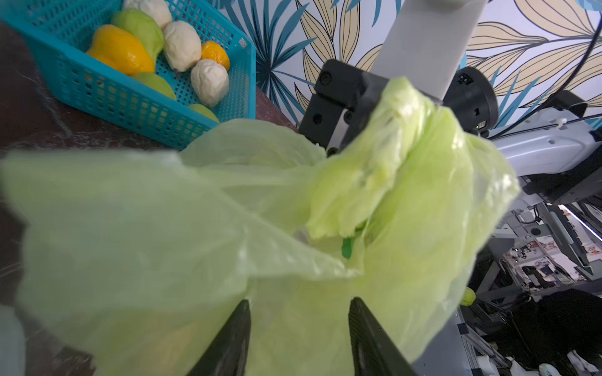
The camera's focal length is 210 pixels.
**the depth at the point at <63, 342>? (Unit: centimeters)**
18 cm

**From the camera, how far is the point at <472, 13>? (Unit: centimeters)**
10 cm

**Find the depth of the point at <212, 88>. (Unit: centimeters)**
42 cm

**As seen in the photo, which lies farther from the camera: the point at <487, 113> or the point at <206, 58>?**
The point at <206, 58>

